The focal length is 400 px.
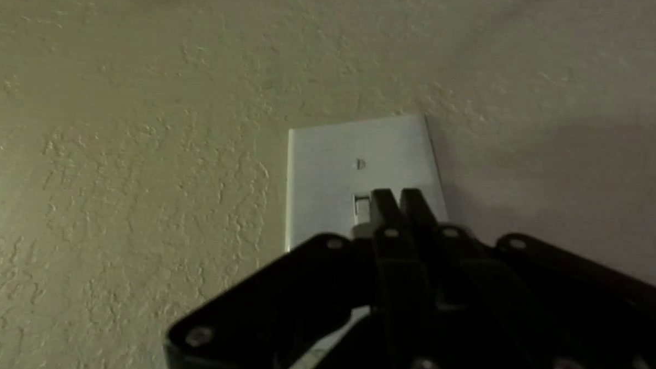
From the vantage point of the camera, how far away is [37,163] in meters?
0.270

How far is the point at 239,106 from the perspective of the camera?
0.882 ft

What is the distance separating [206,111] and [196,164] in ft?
0.145

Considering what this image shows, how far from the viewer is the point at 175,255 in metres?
0.214

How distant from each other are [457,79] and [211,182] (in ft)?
0.531

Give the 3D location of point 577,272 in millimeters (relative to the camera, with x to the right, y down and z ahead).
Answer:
(66, 23, 107)

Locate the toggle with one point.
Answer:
[362,209]

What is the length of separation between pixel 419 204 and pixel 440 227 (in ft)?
0.072

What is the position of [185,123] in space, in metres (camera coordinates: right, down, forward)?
(-0.095, -0.041, 0.268)

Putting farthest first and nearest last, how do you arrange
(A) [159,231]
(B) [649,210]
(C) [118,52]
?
1. (C) [118,52]
2. (A) [159,231]
3. (B) [649,210]

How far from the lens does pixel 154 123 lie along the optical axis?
0.896 ft

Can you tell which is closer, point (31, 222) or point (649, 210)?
point (649, 210)

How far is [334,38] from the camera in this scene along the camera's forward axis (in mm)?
290

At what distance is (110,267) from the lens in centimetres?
21.7

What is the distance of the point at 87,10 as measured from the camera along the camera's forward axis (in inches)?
14.42

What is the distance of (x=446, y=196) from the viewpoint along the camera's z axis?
0.685ft

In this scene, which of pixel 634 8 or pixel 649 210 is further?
pixel 634 8

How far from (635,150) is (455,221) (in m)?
0.099
